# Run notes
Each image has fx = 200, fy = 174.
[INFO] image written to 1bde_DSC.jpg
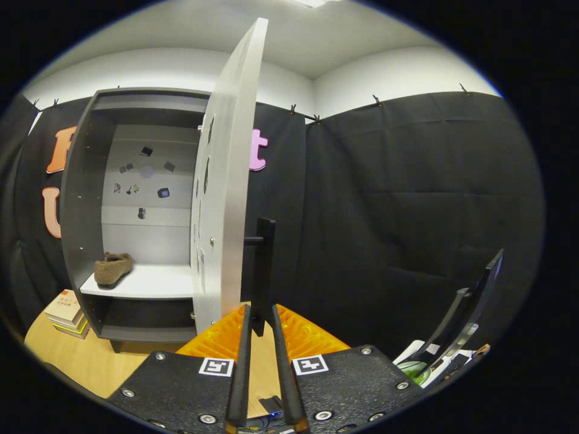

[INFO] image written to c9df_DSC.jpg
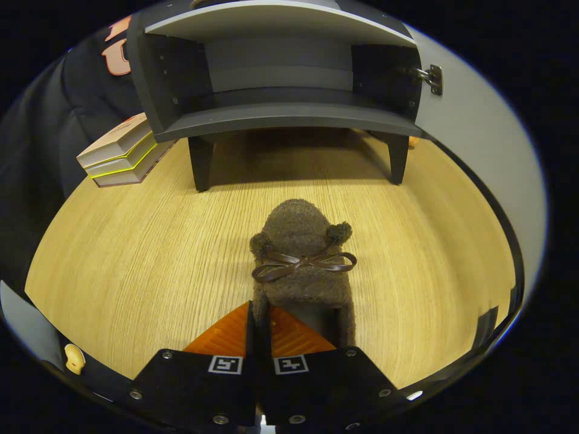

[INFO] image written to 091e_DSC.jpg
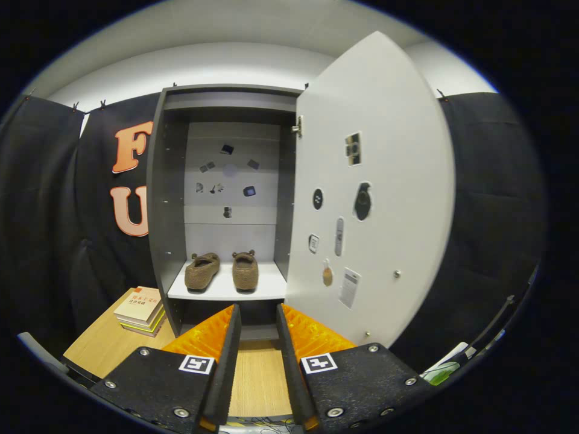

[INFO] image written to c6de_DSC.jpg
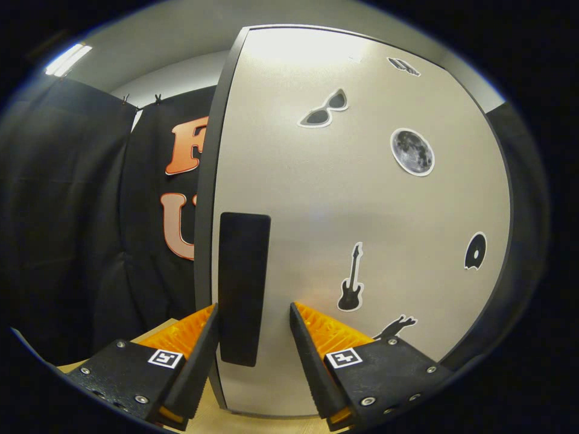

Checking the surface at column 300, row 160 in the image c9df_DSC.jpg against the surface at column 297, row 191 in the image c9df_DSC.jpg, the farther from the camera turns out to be the surface at column 300, row 160 in the image c9df_DSC.jpg.
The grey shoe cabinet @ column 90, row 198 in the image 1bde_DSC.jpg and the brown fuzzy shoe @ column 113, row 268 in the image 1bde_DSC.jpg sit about twenty-seven centimetres from each other.
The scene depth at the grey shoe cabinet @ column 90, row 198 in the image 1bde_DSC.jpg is thirty-seven centimetres.
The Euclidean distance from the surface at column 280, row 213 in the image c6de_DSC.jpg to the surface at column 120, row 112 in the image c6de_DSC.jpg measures one hundred twenty-three centimetres.
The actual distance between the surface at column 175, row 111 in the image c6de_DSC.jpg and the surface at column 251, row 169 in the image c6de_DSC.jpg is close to ninety-five centimetres.
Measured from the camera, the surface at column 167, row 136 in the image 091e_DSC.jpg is forty centimetres away.
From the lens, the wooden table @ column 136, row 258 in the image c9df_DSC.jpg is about nineteen centimetres away.
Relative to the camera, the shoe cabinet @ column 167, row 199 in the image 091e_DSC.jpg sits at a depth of forty-six centimetres.
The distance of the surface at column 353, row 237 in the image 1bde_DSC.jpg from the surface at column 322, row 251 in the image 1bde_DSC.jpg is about twenty-three centimetres.
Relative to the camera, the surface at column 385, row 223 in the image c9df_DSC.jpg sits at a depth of twenty-three centimetres.
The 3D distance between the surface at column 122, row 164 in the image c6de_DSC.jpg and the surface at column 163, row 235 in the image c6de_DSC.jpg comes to fifty-two centimetres.
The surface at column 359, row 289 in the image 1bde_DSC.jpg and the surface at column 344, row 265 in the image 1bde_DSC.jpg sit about eighteen centimetres from each other.
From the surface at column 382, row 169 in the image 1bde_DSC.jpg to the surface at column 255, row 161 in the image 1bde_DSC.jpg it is seventy-one centimetres.
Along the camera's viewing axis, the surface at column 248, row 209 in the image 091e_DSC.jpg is seventy-three centimetres out.
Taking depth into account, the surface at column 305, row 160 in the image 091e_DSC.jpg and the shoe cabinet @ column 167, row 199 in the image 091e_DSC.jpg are thirty-eight centimetres apart.
